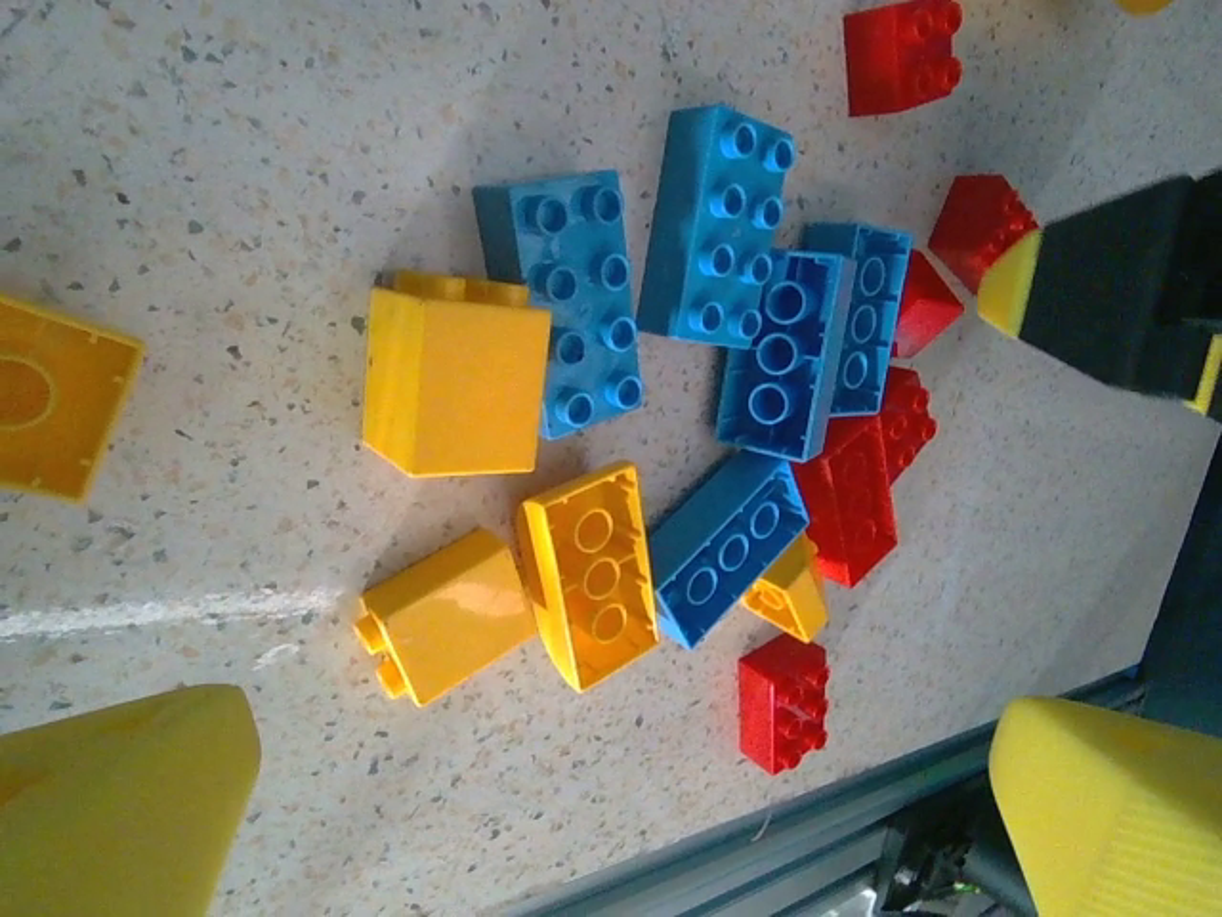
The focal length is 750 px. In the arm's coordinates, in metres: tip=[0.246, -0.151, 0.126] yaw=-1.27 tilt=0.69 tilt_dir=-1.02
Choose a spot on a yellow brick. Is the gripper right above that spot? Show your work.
Yellow brick: pixel (455, 371)
Where the gripper would land: (328, 482)
Gap right in the image ≈ 0.021 m
Gap up in the image ≈ 0.029 m
Image right, in the arm's axes = (cos(yaw), sin(yaw)) = (cos(-1.27), sin(-1.27)) = (0.296, -0.955)
Image up, in the arm's axes = (-sin(yaw), cos(yaw)) = (0.955, 0.296)
Move = gap right × image right + gap up × image up = 0.021 × (0.296, -0.955) + 0.029 × (0.955, 0.296) = (0.034, -0.011) m
Target = tip + move = (0.246, -0.151) + (0.034, -0.011) = (0.280, -0.162) m
Length of the move = √(0.034² + (-0.011)²) = 0.036 m
Lined up (within 0.02 m)? 0.036 ≥ 0.02, so no
